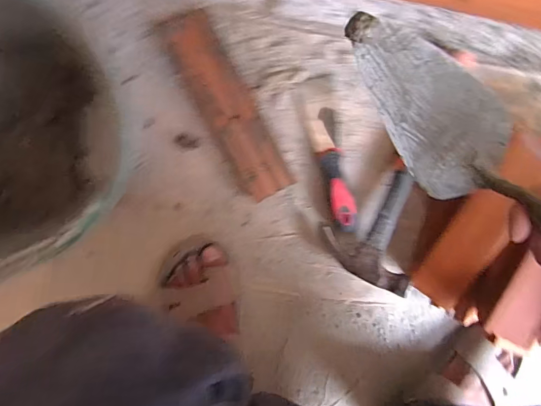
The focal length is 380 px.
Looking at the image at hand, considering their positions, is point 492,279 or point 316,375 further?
point 316,375

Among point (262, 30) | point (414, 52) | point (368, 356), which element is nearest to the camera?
point (414, 52)

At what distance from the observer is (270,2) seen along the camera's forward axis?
0.477 metres

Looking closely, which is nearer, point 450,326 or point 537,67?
point 537,67

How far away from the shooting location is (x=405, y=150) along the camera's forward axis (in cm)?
28.0

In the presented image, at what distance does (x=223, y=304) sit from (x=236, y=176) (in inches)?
6.52

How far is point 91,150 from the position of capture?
36.3 cm

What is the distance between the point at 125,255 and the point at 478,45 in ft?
1.791

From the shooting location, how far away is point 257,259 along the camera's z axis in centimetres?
52.8

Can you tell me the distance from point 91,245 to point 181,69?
25.2cm

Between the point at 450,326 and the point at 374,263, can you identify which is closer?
the point at 374,263

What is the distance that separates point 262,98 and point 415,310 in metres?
0.359

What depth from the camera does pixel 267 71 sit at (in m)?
0.477

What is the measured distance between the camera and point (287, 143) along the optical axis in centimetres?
49.3

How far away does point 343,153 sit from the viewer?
48.7 centimetres

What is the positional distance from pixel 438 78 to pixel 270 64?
0.256 meters

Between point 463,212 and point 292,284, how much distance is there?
0.241m

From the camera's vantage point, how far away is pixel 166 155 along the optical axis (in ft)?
1.666

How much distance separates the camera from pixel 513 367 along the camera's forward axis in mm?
493

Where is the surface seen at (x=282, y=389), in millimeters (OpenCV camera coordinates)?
(19, 267, 551)

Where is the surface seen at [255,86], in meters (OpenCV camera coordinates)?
(-0.017, -0.144, 0.477)

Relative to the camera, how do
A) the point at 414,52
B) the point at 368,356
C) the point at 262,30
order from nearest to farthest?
the point at 414,52, the point at 262,30, the point at 368,356

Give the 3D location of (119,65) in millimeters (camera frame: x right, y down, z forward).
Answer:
(-183, -169, 494)
